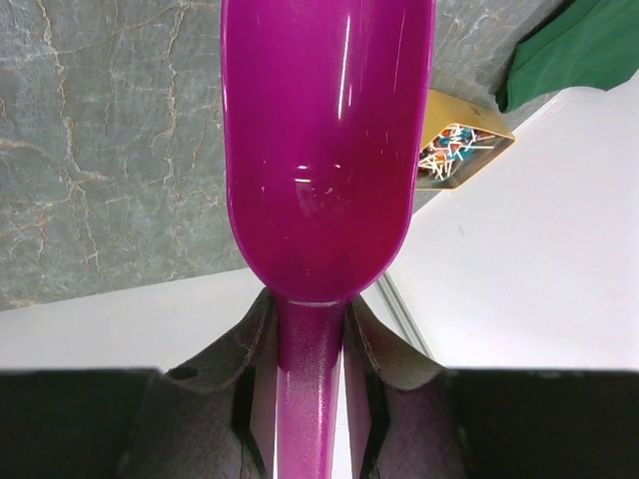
If you measured straight from the spot at (x=71, y=289) to the spot at (x=256, y=83) with a ruler, what would you get (cm)? Round it. The estimated distance from the spot at (x=256, y=83) to the spot at (x=71, y=289) is 47cm.
If you measured straight from the spot at (x=404, y=34) to the spot at (x=187, y=169) with a ruler, what would you get (cm)? Round it. The estimated distance from the spot at (x=187, y=169) to the spot at (x=404, y=34) is 30cm.
If you measured straight from the spot at (x=594, y=38) to the spot at (x=284, y=464) with a ruler, what would you get (cm)? Round it. The estimated distance from the spot at (x=284, y=464) to the spot at (x=594, y=38) is 54cm.
Which sits in front relative to the camera, the spot at (x=187, y=169) or the spot at (x=594, y=38)? Between the spot at (x=187, y=169) and the spot at (x=594, y=38), the lens is nearest to the spot at (x=187, y=169).
How much further away from here is the spot at (x=284, y=464) than the spot at (x=404, y=34) (cm)? Round it. Relative to the spot at (x=404, y=34), the spot at (x=284, y=464) is further back by 3cm.
